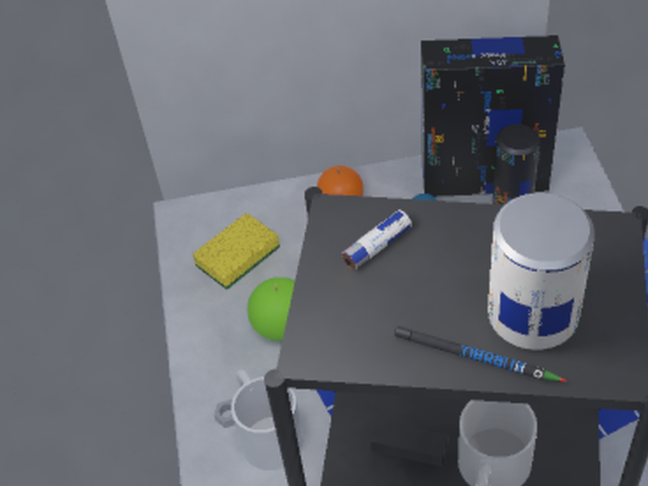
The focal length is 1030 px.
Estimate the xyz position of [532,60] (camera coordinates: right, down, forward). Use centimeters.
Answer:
(24.3, -21.3, 118.2)

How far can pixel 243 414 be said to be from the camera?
1.121m

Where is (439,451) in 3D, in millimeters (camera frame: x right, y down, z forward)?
(120, 218, 1074)

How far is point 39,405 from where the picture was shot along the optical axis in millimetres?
2300

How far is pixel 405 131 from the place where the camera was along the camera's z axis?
1.645 m

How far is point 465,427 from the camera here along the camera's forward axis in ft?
3.501

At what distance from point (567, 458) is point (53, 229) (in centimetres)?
181.3

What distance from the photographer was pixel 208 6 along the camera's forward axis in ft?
4.613

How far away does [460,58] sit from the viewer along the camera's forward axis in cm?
119.3

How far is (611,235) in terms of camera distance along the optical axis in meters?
0.870

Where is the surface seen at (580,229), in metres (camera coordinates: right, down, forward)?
(0.186, -0.009, 0.735)

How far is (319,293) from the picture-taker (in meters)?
0.856

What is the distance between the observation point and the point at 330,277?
86.5 centimetres

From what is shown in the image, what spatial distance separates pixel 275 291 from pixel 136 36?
456 millimetres
